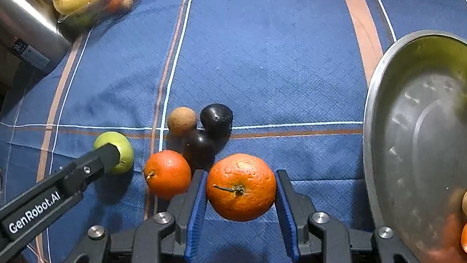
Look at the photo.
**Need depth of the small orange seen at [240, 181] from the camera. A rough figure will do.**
103 mm

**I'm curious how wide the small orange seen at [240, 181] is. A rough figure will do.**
35 mm

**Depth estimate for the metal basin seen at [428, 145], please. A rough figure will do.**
142 mm

